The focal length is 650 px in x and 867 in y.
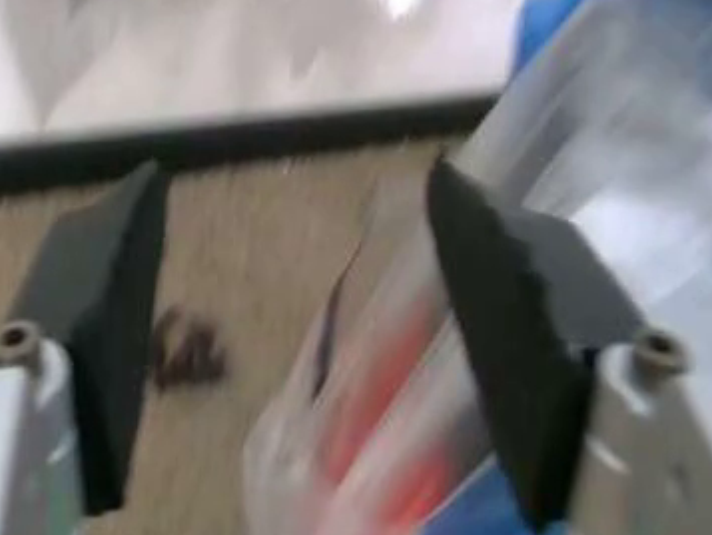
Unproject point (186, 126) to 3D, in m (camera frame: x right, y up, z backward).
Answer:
(-0.155, 0.097, -0.574)

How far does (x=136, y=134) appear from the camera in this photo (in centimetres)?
55.2

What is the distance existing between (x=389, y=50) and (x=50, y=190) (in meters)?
0.34

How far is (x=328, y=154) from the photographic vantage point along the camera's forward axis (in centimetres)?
69.6

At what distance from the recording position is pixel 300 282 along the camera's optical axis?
61.6 cm

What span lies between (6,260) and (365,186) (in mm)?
368

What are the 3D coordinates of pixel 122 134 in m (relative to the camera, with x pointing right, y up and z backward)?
(-0.206, 0.088, -0.545)

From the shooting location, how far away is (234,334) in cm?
56.1

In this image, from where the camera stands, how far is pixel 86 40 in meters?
0.32

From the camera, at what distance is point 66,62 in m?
0.31

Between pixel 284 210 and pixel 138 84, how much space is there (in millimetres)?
183

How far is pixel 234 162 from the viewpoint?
24.94 inches

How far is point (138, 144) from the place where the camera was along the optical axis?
560mm

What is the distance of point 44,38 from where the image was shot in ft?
0.93

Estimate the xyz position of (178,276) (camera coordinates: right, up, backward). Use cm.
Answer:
(-15.8, -0.6, -56.2)

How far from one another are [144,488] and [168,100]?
0.24 metres

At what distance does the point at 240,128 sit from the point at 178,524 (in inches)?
10.96
